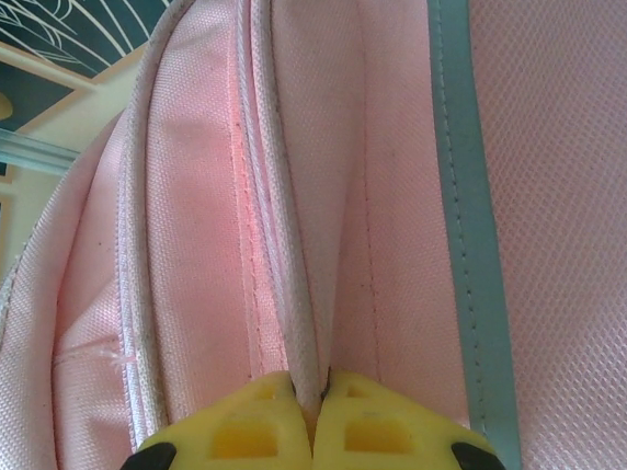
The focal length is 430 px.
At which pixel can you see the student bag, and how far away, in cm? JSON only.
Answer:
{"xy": [203, 188], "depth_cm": 10.7}

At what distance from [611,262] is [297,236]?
0.213 ft

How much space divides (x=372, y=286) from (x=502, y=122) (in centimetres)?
4.5

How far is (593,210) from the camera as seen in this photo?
0.091 m

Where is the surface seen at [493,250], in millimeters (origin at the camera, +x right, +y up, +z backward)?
(37, -3, -90)

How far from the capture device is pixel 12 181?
0.690 meters

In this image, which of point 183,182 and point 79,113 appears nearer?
point 183,182

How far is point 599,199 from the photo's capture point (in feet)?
0.301

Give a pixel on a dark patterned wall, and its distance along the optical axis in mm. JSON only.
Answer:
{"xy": [18, 35], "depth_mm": 437}

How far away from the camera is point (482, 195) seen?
9.1cm

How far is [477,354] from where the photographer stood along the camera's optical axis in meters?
0.089

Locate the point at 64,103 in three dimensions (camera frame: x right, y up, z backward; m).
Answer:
(-0.339, 0.179, -0.575)

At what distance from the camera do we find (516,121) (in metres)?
0.093

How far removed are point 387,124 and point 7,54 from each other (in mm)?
541

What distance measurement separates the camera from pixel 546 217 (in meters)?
0.091

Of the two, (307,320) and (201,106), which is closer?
(307,320)

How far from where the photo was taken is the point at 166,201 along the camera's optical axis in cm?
10.7

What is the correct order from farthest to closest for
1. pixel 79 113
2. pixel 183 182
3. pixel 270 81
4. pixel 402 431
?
pixel 79 113
pixel 183 182
pixel 270 81
pixel 402 431

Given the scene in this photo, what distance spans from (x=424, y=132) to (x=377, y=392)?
0.057 m

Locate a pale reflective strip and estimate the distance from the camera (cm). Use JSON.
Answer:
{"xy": [460, 188], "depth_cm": 9.2}
